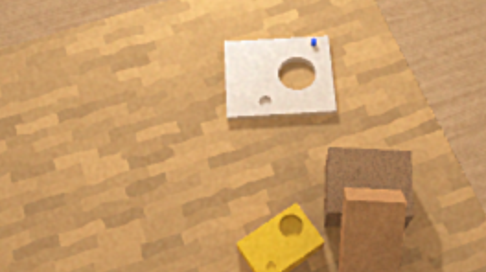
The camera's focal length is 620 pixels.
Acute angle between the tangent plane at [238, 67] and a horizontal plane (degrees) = 0
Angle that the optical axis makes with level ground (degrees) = 66
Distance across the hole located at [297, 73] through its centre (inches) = 2
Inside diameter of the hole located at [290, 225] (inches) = 1
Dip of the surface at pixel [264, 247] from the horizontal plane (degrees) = 0
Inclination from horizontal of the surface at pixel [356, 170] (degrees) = 0
